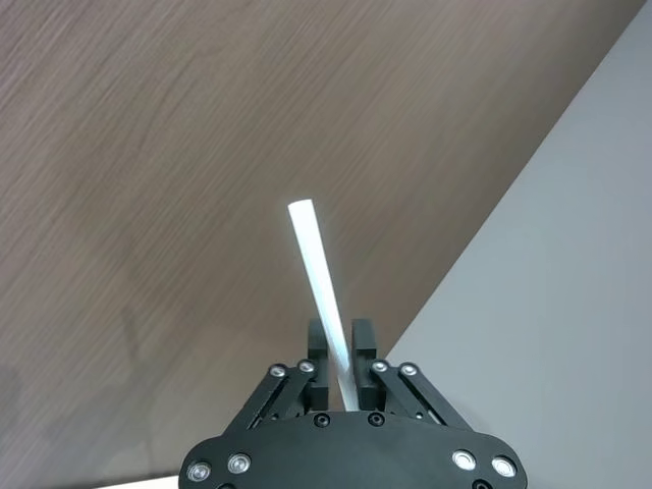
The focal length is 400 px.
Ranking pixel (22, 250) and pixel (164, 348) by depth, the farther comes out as pixel (164, 348).
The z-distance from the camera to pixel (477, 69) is 18.6 inches.
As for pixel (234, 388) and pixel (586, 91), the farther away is pixel (586, 91).
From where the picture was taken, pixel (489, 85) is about 20.0 inches away.
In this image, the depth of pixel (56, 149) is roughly 8.8 inches.
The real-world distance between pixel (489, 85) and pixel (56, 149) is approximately 19.0 inches.
